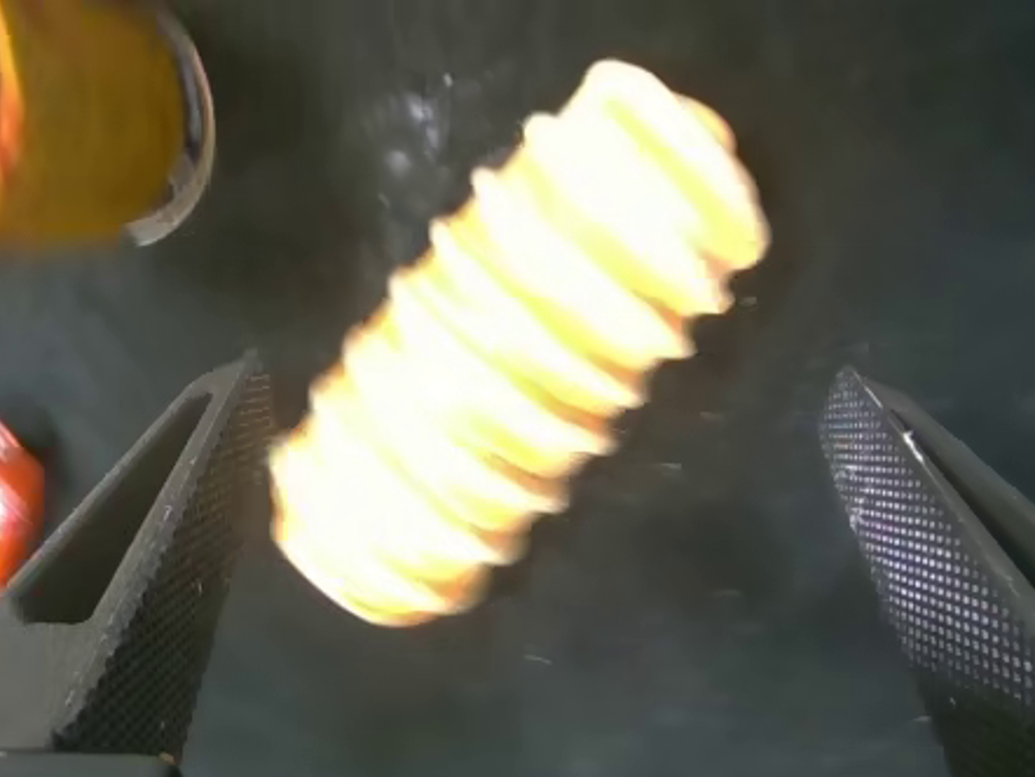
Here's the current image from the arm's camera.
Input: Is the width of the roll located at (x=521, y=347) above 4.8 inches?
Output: No.
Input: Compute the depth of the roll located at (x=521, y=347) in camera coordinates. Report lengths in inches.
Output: 6.4 inches.
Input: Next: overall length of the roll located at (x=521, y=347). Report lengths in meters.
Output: 0.144 meters.
